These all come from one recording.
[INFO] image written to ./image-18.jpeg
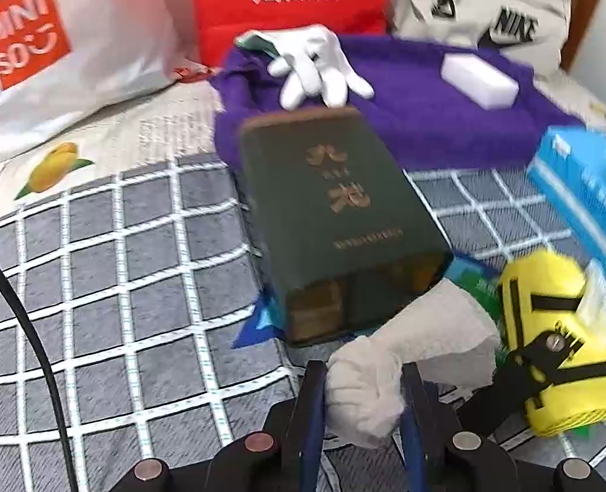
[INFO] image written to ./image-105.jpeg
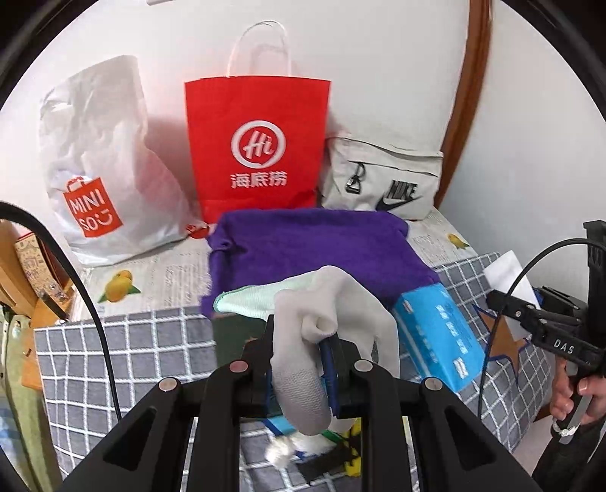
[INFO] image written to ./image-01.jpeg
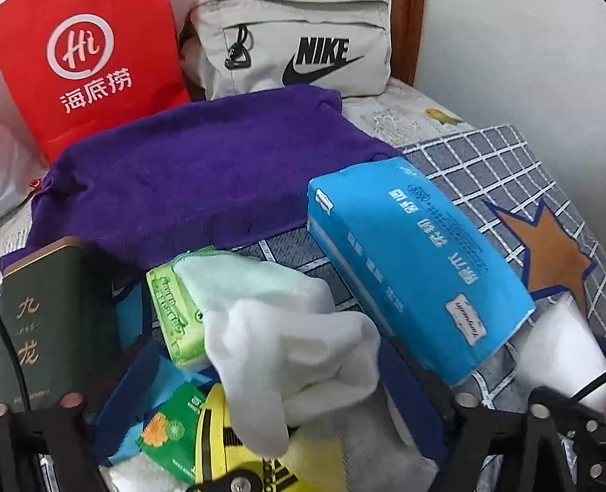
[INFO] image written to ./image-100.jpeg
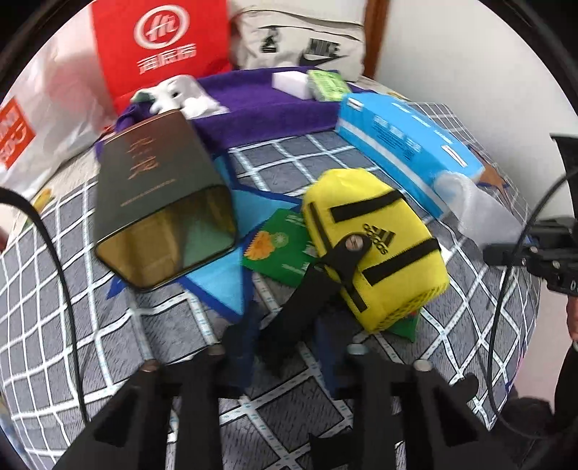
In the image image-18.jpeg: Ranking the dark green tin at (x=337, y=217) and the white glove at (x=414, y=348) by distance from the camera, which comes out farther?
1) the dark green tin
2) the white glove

1) the dark green tin

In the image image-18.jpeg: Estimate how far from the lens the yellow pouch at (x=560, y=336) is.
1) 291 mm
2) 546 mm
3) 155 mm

3) 155 mm

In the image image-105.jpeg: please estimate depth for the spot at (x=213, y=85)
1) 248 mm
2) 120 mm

1) 248 mm

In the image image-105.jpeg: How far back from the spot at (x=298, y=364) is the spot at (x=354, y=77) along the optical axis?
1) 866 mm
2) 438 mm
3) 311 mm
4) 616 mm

3) 311 mm

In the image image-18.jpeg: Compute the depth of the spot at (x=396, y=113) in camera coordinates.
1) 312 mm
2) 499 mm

1) 312 mm

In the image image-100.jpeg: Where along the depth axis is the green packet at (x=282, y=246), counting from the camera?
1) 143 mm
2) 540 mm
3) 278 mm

1) 143 mm

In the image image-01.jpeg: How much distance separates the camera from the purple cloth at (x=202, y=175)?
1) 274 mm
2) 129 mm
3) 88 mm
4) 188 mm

1) 274 mm

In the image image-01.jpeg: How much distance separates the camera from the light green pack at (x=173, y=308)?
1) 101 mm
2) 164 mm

2) 164 mm

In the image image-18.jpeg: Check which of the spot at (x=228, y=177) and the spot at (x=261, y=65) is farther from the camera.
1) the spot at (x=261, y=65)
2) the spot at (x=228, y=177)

1) the spot at (x=261, y=65)

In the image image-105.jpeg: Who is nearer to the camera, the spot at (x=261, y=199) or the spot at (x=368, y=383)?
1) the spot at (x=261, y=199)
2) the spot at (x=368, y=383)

2) the spot at (x=368, y=383)

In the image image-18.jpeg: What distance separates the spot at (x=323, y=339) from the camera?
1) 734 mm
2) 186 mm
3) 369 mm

2) 186 mm

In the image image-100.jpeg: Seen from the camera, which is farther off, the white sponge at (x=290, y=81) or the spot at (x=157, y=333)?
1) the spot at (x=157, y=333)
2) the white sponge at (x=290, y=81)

2) the white sponge at (x=290, y=81)

